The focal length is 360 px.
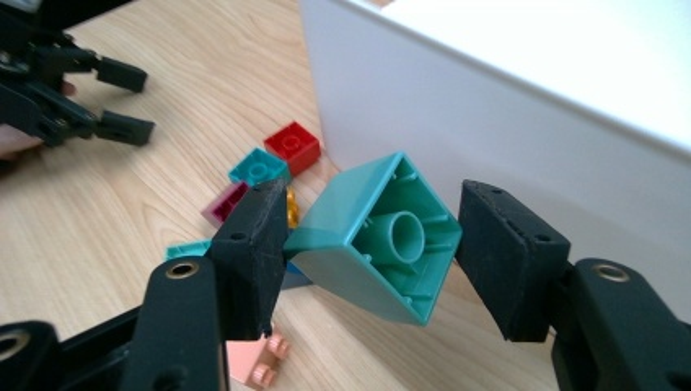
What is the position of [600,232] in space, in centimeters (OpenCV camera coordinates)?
(9.0, 1.3, 12.4)

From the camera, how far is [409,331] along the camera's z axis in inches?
8.16

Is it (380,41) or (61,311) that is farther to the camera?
(61,311)

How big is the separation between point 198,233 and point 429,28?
24.8 cm

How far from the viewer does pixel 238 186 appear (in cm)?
24.0

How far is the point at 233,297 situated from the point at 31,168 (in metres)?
0.34

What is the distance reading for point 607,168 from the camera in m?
0.10

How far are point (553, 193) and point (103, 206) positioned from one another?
0.996 feet

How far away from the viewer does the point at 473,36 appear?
0.979 feet

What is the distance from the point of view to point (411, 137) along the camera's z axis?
168 millimetres

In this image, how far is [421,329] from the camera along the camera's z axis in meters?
0.21

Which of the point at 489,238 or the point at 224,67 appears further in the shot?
the point at 224,67

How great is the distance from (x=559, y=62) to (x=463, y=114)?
0.624ft

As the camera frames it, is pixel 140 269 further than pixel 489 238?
Yes

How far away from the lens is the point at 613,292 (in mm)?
61

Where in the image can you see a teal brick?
(375, 237)

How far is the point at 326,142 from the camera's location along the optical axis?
0.836 feet

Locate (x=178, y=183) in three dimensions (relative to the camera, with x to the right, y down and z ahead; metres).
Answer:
(-0.134, -0.010, 0.284)
